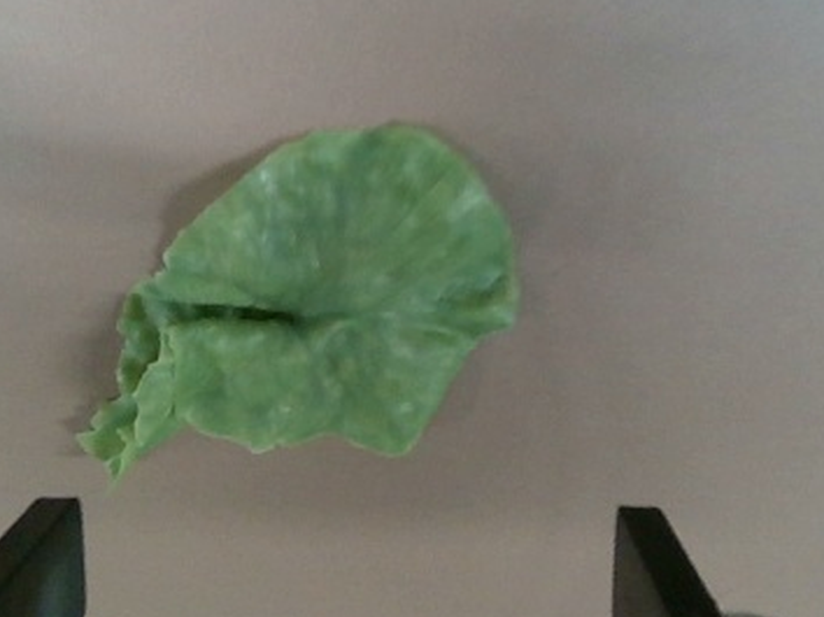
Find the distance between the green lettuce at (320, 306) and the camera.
About 11.2 in from the camera.
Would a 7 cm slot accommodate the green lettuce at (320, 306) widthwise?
No.
